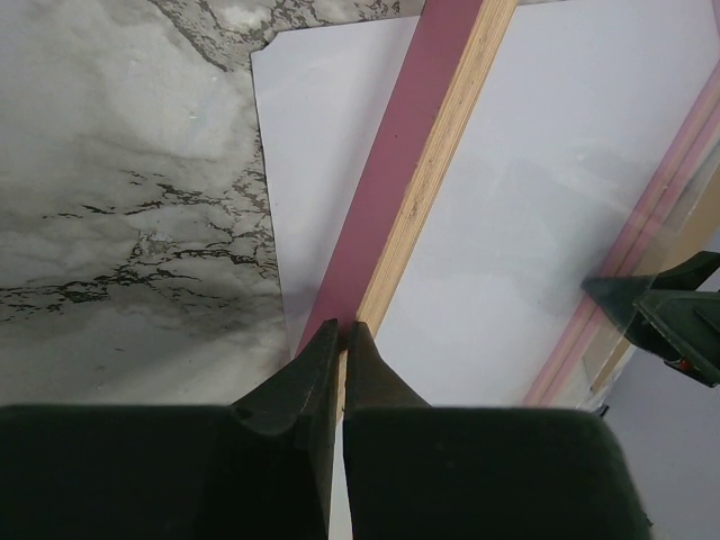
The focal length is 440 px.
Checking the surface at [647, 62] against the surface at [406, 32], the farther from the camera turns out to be the surface at [647, 62].
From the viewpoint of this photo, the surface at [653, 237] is 367 mm away.
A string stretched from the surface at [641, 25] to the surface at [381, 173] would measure 185 mm.
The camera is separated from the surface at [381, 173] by 138 mm.
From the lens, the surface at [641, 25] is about 221 mm away.
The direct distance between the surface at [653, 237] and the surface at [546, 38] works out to 266 mm.
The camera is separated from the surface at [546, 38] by 174 mm.
